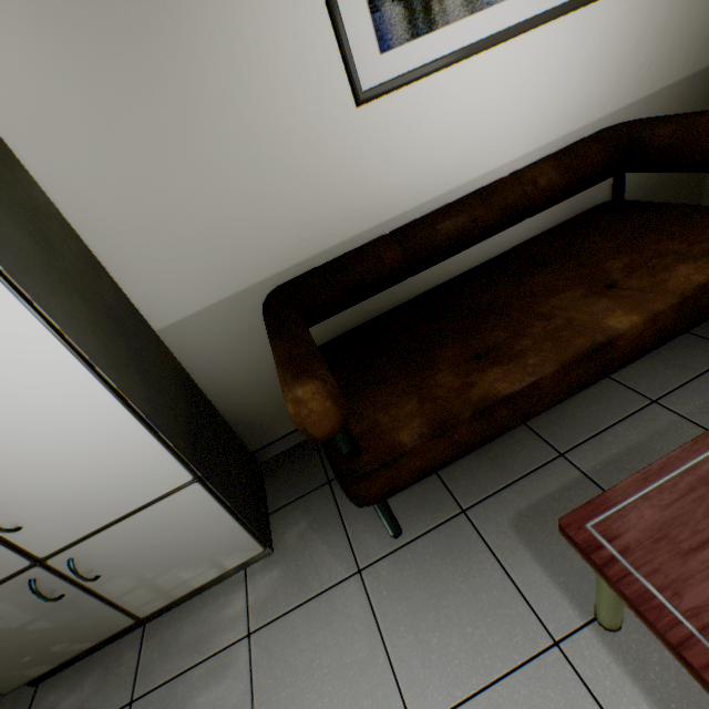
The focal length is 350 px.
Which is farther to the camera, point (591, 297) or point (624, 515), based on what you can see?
point (591, 297)

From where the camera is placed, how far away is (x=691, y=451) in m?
0.89

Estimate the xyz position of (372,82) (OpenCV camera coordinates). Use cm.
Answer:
(8, -114, 149)

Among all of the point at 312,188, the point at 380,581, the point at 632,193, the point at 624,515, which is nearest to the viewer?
the point at 624,515

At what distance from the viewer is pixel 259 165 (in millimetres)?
1500

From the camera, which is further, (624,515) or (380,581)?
(380,581)

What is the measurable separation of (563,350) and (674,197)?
76.3 inches

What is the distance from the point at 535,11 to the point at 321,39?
983 mm

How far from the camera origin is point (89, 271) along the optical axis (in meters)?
1.27

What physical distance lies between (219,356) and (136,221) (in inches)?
27.3

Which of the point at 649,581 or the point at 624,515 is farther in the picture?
the point at 624,515

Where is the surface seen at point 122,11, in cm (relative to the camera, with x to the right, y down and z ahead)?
(-77, -114, 118)

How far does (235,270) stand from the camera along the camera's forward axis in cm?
166

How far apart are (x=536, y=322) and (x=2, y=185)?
6.11 feet

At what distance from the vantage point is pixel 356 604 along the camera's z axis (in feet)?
4.50

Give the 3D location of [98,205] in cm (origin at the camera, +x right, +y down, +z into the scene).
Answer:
(-101, -58, 139)

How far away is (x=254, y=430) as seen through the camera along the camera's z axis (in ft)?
6.81

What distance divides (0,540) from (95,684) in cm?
84

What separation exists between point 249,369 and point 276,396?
0.23 metres

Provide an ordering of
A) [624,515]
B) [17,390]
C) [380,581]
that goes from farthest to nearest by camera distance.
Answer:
[380,581], [17,390], [624,515]

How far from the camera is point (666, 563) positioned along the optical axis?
0.74 m

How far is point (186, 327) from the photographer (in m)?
1.70

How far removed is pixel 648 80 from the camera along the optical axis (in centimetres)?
188
